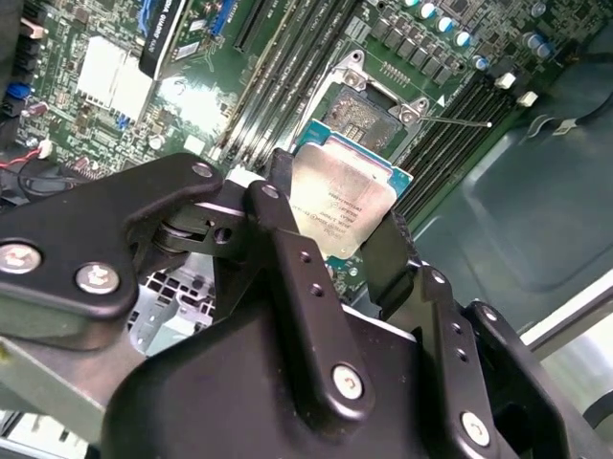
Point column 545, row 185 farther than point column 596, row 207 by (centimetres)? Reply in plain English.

The distance from the camera to point column 545, row 185 minus the distance to point column 596, row 207 comes out to 3.8 cm.

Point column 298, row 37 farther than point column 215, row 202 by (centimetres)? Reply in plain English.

The distance from the camera to point column 298, row 37 minus the distance to point column 215, row 202 comes out to 13.7 cm.

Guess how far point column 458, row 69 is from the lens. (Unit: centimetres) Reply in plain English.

In this image, the depth of point column 458, row 69 is roughly 25.0 cm.

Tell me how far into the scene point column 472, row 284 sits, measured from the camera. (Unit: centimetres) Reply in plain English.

The camera is separated from point column 472, row 284 by 23.0 cm.

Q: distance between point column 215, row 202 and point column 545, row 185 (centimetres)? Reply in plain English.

From point column 215, row 202 to point column 545, row 185 it is 20.1 cm.

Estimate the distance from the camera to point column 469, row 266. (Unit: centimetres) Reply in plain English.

The distance from the camera to point column 469, row 266 comes out to 24.1 cm.

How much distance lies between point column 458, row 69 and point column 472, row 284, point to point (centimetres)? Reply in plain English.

The distance of point column 458, row 69 from point column 472, row 284 is about 14.2 cm.

